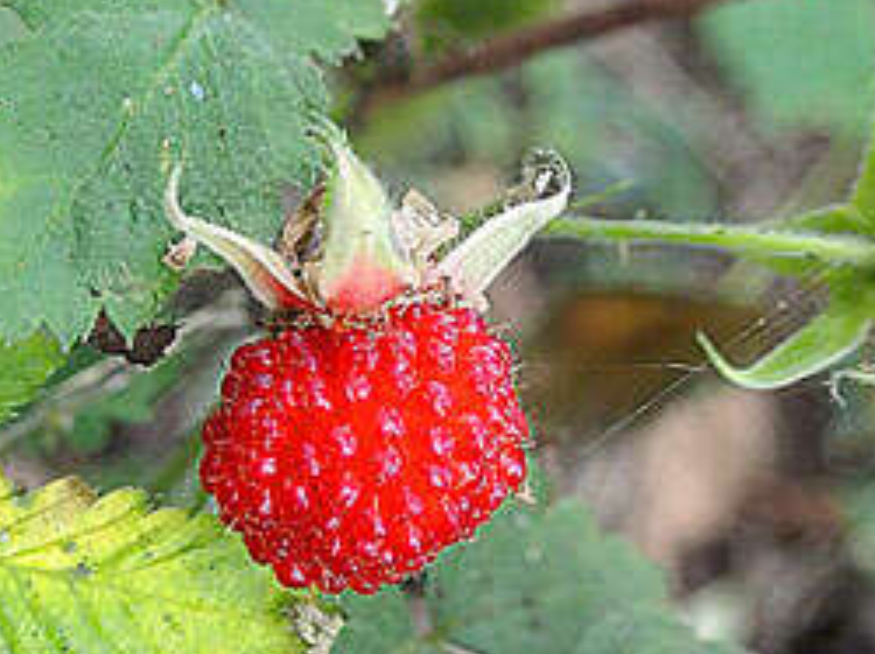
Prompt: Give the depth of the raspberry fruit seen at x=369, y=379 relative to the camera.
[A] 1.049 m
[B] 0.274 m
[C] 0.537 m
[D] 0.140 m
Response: D

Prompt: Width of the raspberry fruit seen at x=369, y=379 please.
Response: 0.016 m

